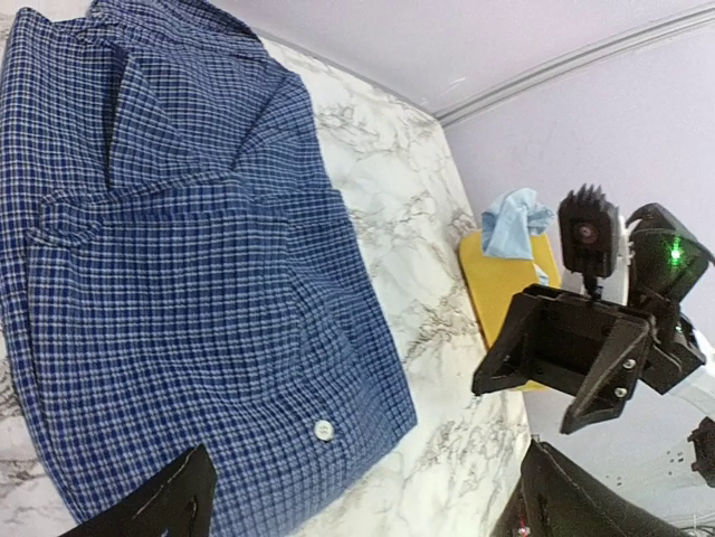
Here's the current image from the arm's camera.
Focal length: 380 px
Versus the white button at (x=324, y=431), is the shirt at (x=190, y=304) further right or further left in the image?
left
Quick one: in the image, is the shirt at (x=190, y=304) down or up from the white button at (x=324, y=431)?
up
